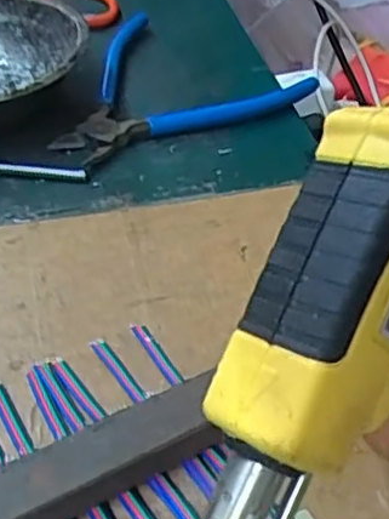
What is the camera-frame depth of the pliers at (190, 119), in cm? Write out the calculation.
Edges: (55, 150), (313, 76)
True span across the line of sight ≈ 15.7 cm
Apparent span = √((313 − 55)² + (150 − 76)²) = 268 px
Focal length ≈ 730 px
Depth = focal length × true span / apparent span = 730 × 15.7 / 268 = 42.8 cm
